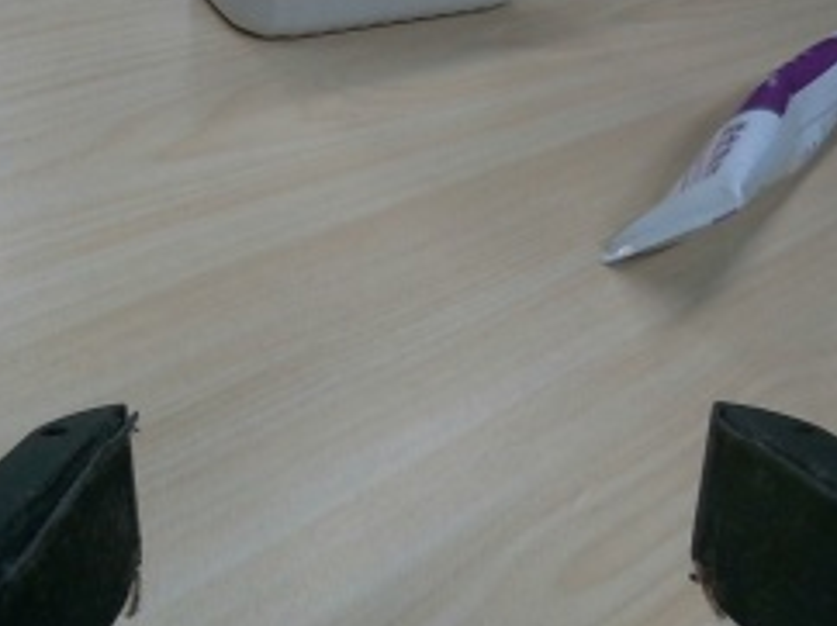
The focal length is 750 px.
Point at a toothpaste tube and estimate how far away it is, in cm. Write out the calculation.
Position in the image: (769, 140)
Edges: (720, 131), (772, 182)
Apparent size = sqrt((772 - 720)^2 + (182 - 131)^2) = 73 px
Real size ≈ 2.4 cm
Depth = focal length * real size / apparent size = 750 * 2.4 / 73 = 24.7 cm
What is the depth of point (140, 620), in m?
0.148
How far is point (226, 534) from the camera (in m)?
0.163
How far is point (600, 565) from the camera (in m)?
0.173
